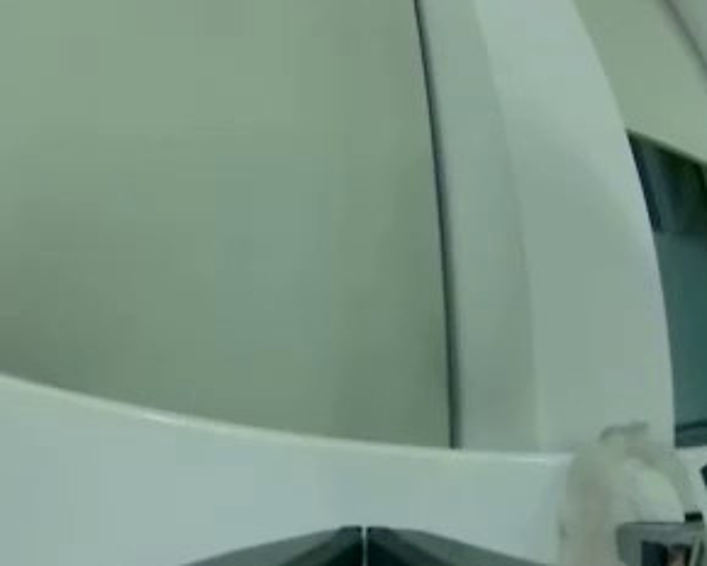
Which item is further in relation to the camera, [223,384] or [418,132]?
[418,132]

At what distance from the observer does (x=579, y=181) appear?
0.408 metres

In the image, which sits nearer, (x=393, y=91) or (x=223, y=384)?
(x=223, y=384)

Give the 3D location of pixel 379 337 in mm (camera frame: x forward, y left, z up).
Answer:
(449, -32, -67)

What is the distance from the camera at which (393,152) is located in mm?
541

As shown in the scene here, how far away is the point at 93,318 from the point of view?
398mm

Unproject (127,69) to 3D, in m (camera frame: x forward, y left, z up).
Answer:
(0.493, 0.340, 0.336)

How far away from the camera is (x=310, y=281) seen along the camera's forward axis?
1.516ft

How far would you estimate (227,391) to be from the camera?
0.398 meters

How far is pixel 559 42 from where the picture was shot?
48.3cm

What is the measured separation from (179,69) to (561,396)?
26.25 inches

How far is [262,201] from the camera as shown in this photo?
1.571 ft

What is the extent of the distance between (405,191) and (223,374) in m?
0.346

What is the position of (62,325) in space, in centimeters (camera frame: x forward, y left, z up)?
(38.6, 35.7, -3.9)

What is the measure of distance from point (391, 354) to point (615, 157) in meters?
0.407

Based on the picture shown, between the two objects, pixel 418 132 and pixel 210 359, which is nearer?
pixel 210 359

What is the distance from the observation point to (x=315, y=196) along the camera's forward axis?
0.497 metres

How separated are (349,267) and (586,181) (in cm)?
31.7

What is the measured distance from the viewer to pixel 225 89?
0.515m

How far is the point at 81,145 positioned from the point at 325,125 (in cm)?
34.5

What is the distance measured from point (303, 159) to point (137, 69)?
303mm
